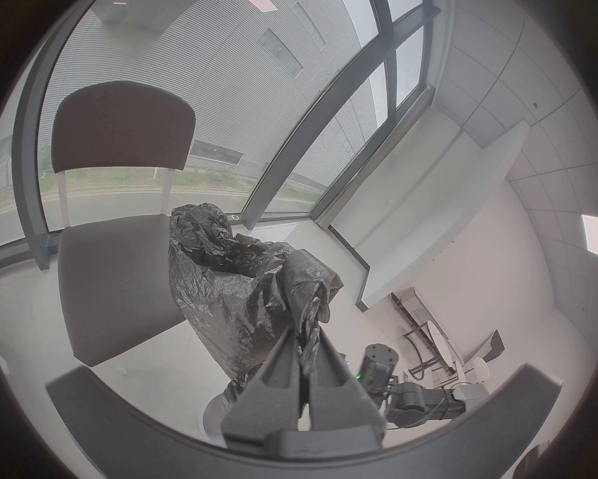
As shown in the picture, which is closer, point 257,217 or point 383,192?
point 257,217

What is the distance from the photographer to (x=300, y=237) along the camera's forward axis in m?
1.994

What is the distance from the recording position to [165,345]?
485mm

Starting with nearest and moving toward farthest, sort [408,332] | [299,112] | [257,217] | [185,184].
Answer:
[185,184] → [299,112] → [257,217] → [408,332]

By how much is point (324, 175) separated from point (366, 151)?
847mm

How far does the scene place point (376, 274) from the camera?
2036mm

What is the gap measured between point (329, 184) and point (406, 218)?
4.499ft

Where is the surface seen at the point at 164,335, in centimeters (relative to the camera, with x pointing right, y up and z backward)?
(-58.7, -41.7, -51.3)

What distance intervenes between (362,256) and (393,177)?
1436mm

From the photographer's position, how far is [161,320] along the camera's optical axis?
0.263m

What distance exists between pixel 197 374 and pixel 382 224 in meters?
2.833

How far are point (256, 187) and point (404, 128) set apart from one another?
7.451 feet

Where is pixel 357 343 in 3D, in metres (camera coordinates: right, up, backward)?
(0.519, -0.915, -1.238)

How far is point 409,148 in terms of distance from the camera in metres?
2.039

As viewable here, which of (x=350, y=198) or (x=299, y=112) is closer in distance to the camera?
(x=299, y=112)

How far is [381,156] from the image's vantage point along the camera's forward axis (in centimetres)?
206.0

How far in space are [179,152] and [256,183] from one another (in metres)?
0.936

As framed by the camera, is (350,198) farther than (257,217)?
Yes

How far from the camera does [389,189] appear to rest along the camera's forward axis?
2.331m

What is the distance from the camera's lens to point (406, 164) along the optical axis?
2.123 meters

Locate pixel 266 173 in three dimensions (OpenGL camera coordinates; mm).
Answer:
(-261, 541, -1235)

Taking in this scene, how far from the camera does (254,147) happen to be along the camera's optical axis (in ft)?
3.230

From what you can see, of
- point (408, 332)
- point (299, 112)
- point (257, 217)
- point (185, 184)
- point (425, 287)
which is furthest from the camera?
point (425, 287)
